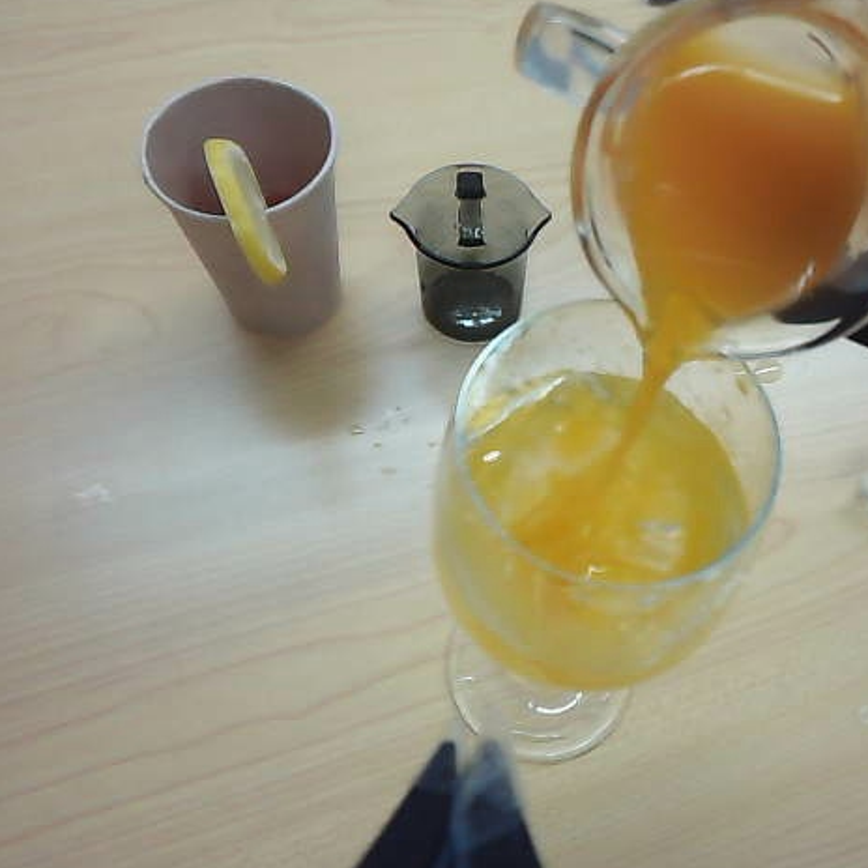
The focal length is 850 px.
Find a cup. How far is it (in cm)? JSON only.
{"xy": [283, 128], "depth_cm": 36.5}
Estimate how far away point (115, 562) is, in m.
0.347
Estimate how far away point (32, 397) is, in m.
0.379
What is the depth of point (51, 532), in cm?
35.1
